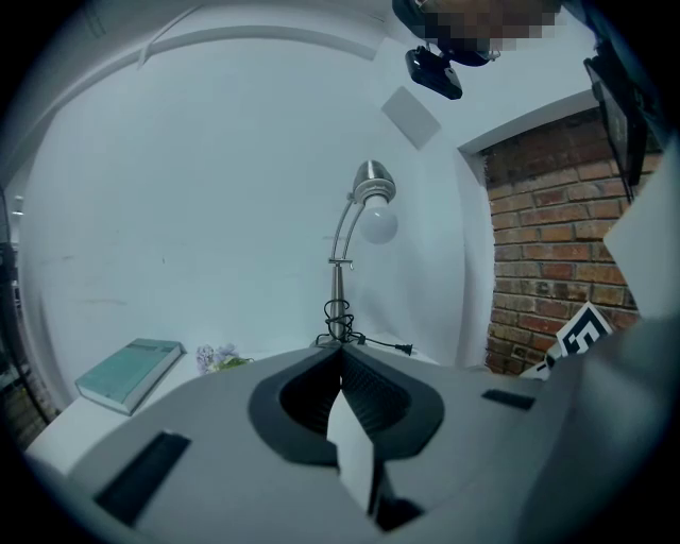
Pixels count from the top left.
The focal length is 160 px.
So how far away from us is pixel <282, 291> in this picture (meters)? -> Roughly 0.399 meters.
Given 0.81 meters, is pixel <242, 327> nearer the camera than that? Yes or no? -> yes
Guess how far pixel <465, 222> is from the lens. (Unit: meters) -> I'd say 0.423 meters.
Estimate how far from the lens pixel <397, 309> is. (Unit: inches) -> 20.5 inches, roughly.
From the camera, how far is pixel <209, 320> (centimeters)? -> I'd say 33.5 centimeters.
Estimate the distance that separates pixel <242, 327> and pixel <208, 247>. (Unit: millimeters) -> Roughly 223 millimeters in a straight line.
